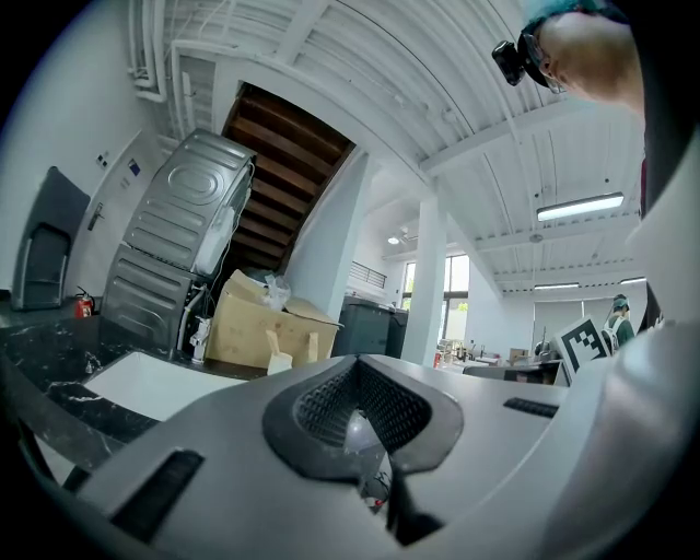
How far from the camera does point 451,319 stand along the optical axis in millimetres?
4753

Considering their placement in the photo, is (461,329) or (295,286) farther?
(461,329)

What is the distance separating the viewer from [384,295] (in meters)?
5.006

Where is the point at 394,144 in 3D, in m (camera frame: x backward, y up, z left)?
(-1.266, 1.235, -0.396)

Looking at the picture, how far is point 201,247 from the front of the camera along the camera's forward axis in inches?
27.09

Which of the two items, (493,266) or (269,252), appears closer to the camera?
(269,252)

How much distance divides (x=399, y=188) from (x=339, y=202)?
2.594 m

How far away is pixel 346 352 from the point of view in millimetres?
1203

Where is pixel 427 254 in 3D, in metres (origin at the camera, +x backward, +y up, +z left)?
(-1.565, 0.235, -0.757)

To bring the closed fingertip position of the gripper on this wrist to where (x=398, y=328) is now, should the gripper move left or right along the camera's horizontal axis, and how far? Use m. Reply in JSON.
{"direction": "right", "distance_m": 0.483}

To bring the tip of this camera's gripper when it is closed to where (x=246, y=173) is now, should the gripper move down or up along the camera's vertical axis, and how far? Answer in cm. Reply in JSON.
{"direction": "up", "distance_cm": 73.6}

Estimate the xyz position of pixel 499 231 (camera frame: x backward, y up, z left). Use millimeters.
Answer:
(-2158, 774, -2459)

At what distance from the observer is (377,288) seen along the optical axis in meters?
5.066

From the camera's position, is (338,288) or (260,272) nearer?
(338,288)

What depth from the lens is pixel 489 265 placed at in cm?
318.0

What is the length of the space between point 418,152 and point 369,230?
391.2 centimetres

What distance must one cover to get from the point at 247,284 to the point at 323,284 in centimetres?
51.9

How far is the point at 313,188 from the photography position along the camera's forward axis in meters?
1.735

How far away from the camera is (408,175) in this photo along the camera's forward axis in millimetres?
1506

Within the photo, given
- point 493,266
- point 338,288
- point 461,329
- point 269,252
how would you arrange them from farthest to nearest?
point 461,329
point 493,266
point 269,252
point 338,288

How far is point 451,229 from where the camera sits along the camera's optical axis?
2164 mm

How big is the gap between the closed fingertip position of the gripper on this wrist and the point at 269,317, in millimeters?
624

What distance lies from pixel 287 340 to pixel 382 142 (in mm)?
1679

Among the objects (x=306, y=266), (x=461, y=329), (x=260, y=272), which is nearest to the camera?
(x=260, y=272)

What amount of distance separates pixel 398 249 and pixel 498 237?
292.9 centimetres

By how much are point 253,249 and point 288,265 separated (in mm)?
563

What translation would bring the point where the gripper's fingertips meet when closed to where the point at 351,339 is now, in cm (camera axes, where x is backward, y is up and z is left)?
(-112.0, -42.7, 0.8)
